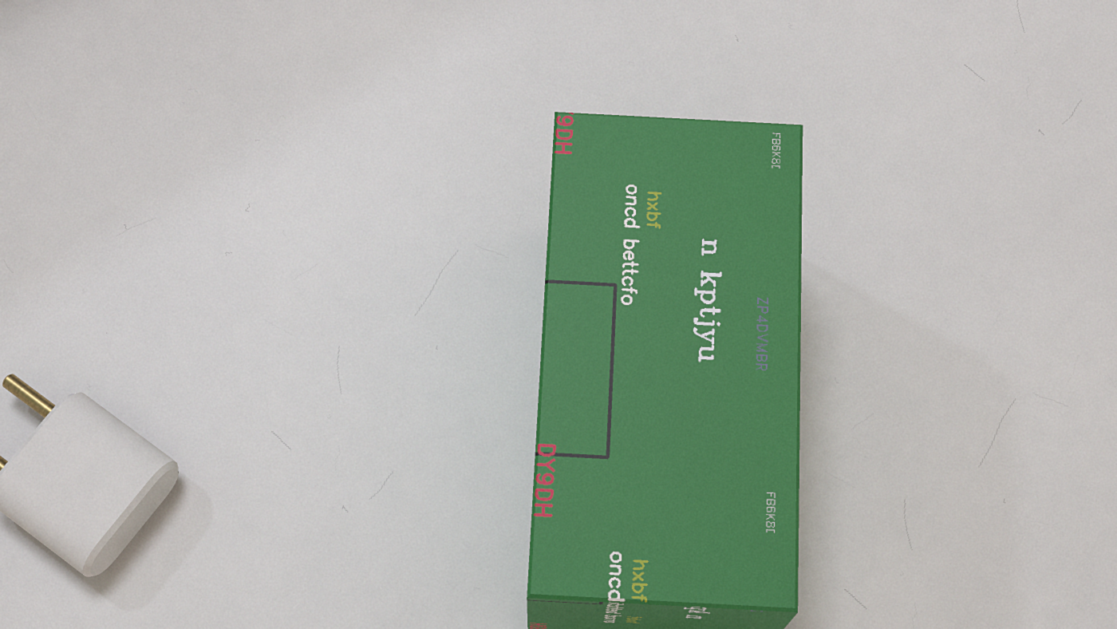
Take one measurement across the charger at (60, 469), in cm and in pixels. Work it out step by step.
Real span ≈ 3.7 cm
Opposite edges: (19, 525), (106, 410)
Apparent span = √((106 - 19)² + (525 - 410)²) = 144 px
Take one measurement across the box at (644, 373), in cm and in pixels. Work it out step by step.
Real span ≈ 6.0 cm
Opposite edges: (540, 370), (800, 378)
Apparent span = √((800 - 540)² + (378 - 370)²) = 260 px
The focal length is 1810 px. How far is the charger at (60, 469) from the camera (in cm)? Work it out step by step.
Depth = focal length · real span / apparent span = 1810 · 3.7 / 144 = 46.5 cm
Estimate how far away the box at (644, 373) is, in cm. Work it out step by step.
Depth = focal length · real span / apparent span = 1810 · 6.0 / 260 = 41.8 cm
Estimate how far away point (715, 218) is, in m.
0.430
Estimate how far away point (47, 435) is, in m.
0.472
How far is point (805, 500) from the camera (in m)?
0.488
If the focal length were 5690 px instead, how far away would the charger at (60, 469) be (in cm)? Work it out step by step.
Depth = focal length · real span / apparent span = 5690 · 3.7 / 144 = 146.2 cm
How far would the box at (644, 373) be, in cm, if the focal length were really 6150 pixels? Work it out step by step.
Depth = focal length · real span / apparent span = 6150 · 6.0 / 260 = 141.9 cm
